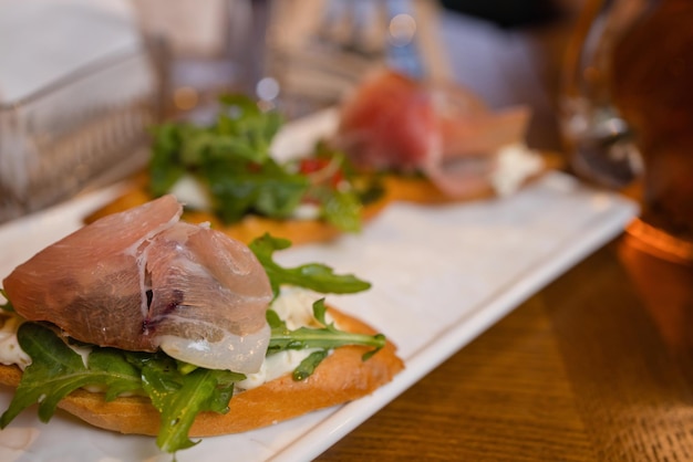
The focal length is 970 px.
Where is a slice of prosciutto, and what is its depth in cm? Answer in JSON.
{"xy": [425, 130], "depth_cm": 39.8}
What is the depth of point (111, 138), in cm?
39.5
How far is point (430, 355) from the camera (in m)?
0.294
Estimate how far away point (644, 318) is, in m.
0.341
